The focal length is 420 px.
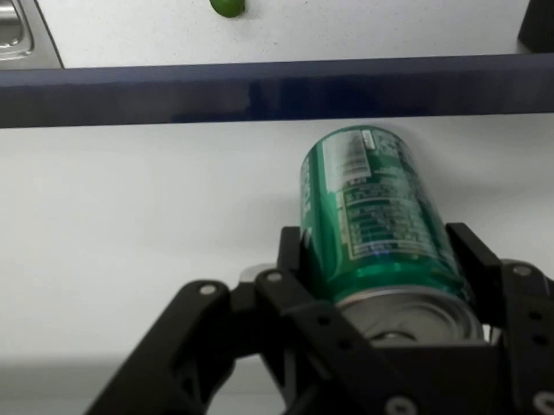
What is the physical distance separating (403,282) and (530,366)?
0.046 metres

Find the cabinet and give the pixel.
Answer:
(96, 219)

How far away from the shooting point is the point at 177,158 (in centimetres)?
23.7

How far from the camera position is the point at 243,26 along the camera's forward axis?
0.823m

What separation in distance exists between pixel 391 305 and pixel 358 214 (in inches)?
1.32

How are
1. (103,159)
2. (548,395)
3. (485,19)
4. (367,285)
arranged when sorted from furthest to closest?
(485,19)
(103,159)
(367,285)
(548,395)

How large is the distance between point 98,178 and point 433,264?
0.636 ft

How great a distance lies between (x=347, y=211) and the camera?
144 millimetres

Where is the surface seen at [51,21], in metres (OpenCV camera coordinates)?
(-0.434, -0.359, 0.827)

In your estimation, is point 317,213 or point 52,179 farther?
point 52,179

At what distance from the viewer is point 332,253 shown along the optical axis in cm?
13.6

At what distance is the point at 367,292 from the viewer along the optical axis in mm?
120

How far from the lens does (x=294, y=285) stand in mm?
116

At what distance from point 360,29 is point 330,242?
78.4cm

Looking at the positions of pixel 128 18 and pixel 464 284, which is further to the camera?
pixel 128 18

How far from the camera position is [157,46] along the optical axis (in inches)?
33.70

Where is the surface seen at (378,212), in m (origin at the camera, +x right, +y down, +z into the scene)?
(0.034, 0.002, 0.139)

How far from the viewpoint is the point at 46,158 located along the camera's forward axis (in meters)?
0.241
